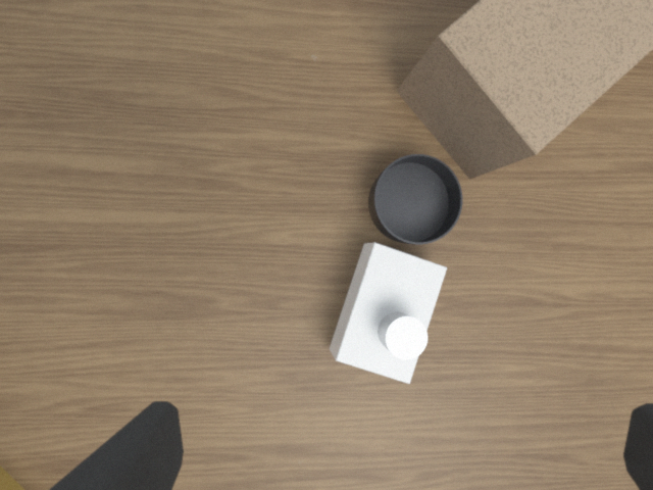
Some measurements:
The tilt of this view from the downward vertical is 6 degrees.
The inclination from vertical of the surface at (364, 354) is 90 degrees.
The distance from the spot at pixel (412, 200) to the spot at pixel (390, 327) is 8.4cm.
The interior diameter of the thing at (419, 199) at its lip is 4.8cm.
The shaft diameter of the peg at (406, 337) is 2.1cm.
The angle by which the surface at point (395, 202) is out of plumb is 90 degrees.
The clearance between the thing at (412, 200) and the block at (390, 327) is 0.6cm.
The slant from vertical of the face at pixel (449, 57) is 1 degree.
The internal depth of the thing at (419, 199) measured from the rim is 1.8cm.
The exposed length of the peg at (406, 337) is 1.9cm.
